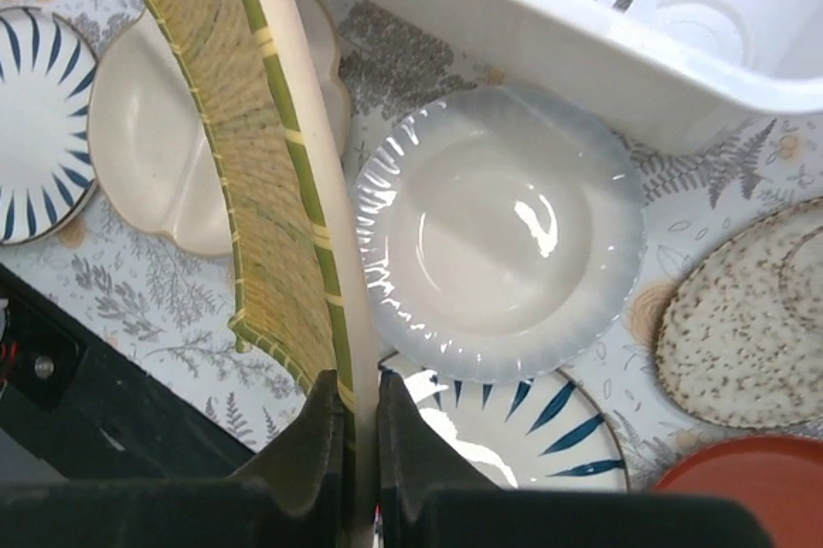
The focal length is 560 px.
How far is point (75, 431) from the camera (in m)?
0.472
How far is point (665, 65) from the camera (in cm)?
19.6
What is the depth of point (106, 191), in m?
0.419
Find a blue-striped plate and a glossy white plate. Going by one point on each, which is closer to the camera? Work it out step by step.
Blue-striped plate: pixel (6, 155), depth: about 48.7 cm
Glossy white plate: pixel (500, 200), depth: about 36.3 cm
Comparison: 36.3 < 48.7
Closer: glossy white plate
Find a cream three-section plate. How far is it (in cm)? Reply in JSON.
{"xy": [153, 166], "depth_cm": 43.0}
